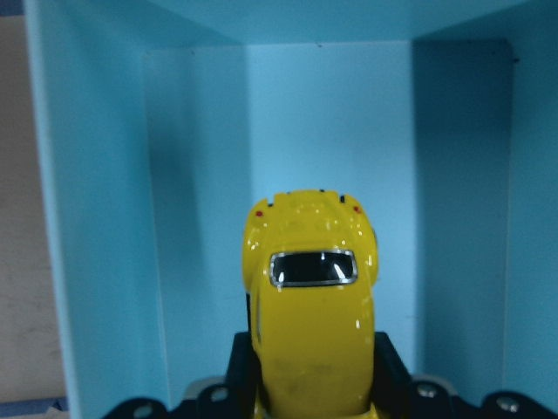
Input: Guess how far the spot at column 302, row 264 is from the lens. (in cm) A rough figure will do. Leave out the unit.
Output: 13
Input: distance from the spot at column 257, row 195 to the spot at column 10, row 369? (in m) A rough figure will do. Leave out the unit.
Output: 0.19
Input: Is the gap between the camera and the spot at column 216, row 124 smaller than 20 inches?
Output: Yes
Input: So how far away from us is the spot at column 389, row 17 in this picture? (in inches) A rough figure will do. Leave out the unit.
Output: 8
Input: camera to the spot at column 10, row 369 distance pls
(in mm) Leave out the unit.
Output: 249
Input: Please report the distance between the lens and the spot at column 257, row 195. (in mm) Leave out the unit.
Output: 241
